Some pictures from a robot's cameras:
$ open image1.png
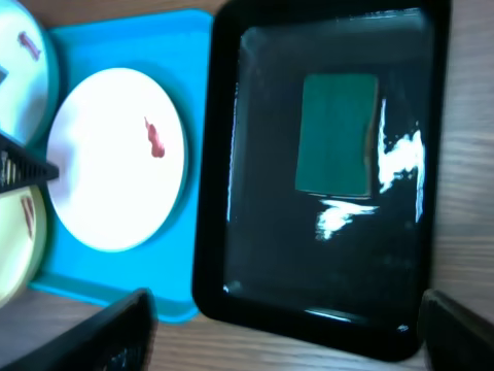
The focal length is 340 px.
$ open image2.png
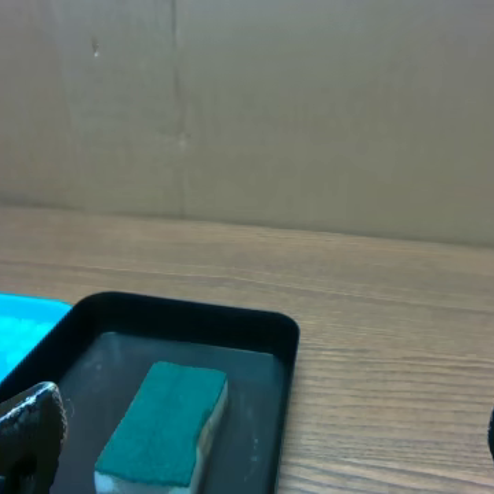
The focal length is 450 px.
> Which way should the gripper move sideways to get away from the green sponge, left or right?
right
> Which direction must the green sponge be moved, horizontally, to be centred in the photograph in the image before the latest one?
left
